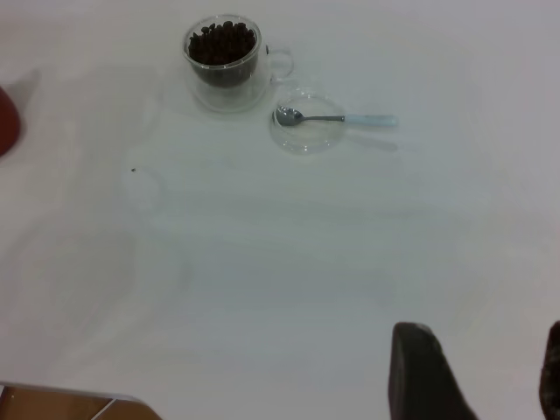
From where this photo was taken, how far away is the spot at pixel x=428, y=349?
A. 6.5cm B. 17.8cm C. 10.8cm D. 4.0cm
C.
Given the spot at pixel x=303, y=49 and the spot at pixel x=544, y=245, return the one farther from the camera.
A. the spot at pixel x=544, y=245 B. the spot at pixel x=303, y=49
B.
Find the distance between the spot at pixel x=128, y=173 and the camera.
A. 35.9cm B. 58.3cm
B.
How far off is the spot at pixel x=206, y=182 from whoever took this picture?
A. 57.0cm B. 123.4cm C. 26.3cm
A.
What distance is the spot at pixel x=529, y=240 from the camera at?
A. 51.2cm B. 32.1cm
A.
